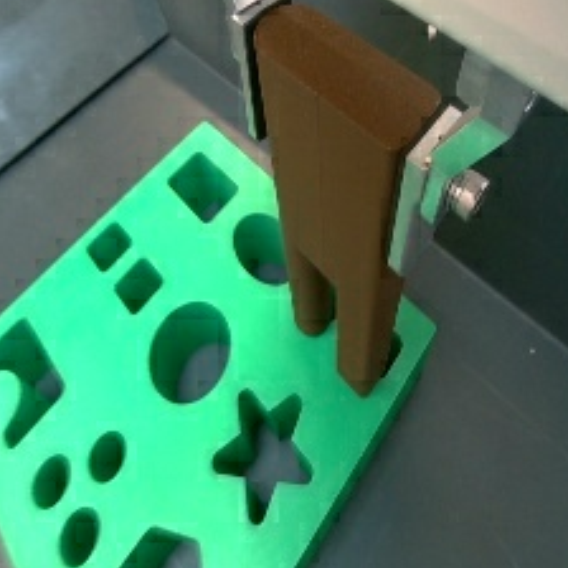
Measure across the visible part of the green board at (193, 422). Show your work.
True size ≈ 23.2 cm
Edges: (37, 282), (321, 536)
Apparent size = √((321 - 37)² + (536 - 282)²) = 381 px
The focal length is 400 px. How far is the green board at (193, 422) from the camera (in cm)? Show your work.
Depth = focal length · true size / apparent size = 400 · 23.2 / 381 = 24.4 cm
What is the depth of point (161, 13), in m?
0.47
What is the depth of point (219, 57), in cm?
42.5
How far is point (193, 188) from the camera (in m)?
0.34
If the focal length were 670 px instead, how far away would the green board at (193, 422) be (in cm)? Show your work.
Depth = focal length · true size / apparent size = 670 · 23.2 / 381 = 40.8 cm
